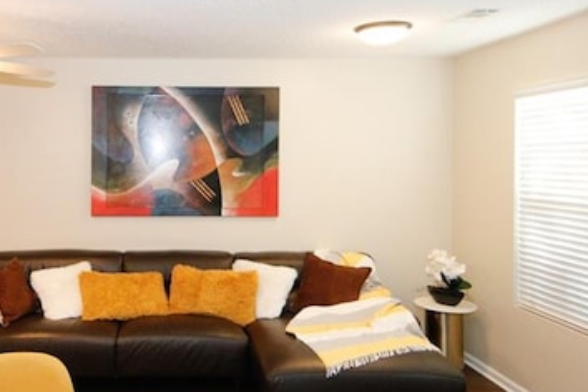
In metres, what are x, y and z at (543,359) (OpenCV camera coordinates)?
(1.59, 1.06, 4.31)

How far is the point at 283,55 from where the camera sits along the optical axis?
5.20 meters

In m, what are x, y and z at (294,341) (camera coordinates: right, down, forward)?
(0.00, 0.89, 3.94)

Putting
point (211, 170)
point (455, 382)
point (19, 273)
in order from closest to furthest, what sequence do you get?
point (455, 382)
point (19, 273)
point (211, 170)

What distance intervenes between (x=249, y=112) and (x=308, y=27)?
1240 millimetres

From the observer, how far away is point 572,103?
4166 mm

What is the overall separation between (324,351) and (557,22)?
2437 mm

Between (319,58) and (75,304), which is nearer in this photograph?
(75,304)

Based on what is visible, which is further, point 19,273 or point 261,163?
point 261,163

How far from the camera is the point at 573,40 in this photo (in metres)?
4.13

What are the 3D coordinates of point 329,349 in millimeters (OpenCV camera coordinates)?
(203, 890, 3731)

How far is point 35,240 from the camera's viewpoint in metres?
5.08

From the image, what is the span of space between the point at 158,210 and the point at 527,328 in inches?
112

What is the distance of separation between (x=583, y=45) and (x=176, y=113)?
2.83 m

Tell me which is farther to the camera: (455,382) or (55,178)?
(55,178)

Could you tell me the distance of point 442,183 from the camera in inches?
222

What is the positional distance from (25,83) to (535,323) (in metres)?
4.17

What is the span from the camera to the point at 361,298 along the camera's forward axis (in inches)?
182

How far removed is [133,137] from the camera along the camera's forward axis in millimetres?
5156

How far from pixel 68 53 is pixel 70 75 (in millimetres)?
294

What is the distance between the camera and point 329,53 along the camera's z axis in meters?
5.19

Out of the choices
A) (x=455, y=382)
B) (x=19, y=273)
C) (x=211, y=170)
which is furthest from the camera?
(x=211, y=170)

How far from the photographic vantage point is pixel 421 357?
3.67 metres
